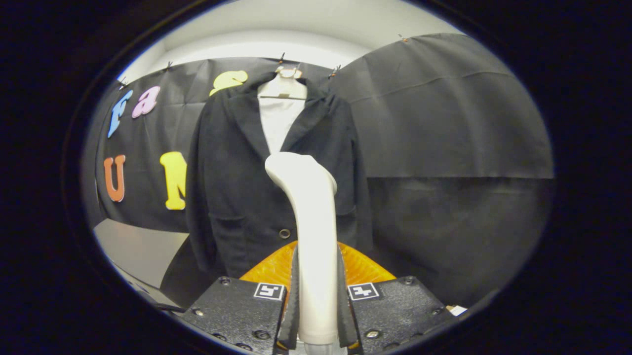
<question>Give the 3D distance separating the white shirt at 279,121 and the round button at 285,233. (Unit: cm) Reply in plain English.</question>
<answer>The 3D distance between the white shirt at 279,121 and the round button at 285,233 comes to 28.1cm.</answer>
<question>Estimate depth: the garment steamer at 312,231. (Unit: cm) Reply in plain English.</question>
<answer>Along the camera's viewing axis, the garment steamer at 312,231 is 11.8cm out.</answer>
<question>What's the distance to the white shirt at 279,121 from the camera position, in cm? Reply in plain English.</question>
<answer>Seen from the camera, the white shirt at 279,121 lies at a depth of 32.7cm.</answer>
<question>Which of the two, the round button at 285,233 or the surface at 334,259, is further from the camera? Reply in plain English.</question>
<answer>Ranking the round button at 285,233 and the surface at 334,259 by depth, the farther comes out as the round button at 285,233.</answer>
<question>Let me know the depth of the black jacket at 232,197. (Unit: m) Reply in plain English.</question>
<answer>Looking through the camera, the black jacket at 232,197 is about 0.275m away.</answer>
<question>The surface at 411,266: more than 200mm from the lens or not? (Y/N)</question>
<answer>Y</answer>
